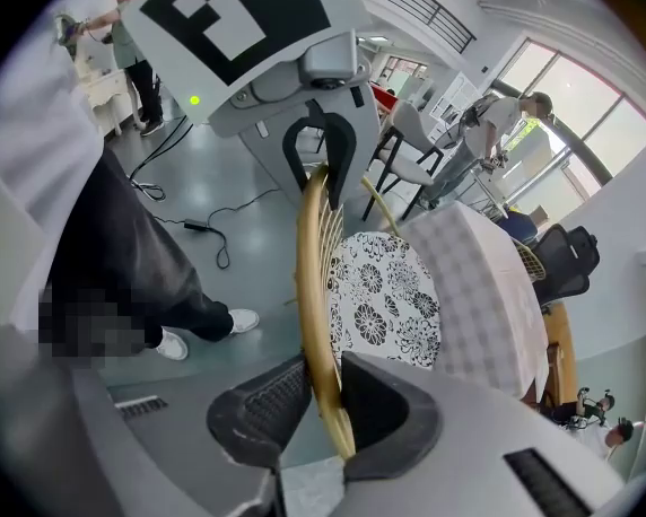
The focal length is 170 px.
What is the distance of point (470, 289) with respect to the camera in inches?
15.79

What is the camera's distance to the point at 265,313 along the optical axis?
76.0cm

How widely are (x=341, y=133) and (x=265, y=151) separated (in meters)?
0.058

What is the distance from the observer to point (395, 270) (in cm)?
45.3

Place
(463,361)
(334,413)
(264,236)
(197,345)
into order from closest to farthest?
(334,413), (463,361), (197,345), (264,236)

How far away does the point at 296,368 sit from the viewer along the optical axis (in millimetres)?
84

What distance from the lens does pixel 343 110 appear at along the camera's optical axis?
94 mm

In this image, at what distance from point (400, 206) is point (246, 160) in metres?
1.431

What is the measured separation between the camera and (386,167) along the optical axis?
96.3 cm

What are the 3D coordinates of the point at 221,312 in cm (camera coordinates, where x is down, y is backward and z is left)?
(19.2, -55.2, 37.0)

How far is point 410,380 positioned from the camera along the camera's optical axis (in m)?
0.059

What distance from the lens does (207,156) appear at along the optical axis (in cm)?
107.2

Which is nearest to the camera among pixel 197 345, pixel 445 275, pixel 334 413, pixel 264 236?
pixel 334 413

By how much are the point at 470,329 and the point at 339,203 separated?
1.729ft

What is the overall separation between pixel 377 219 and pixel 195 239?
1.281 metres

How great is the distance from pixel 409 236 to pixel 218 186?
3.803ft

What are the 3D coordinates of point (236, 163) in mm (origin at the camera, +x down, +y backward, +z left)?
(-730, -1133, 654)

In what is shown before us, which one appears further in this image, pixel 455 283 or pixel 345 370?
pixel 455 283

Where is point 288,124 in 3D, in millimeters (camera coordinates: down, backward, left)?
(-88, -96, 23)

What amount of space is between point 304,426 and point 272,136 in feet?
3.132

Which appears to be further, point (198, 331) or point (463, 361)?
point (198, 331)

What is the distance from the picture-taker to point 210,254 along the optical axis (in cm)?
79.3
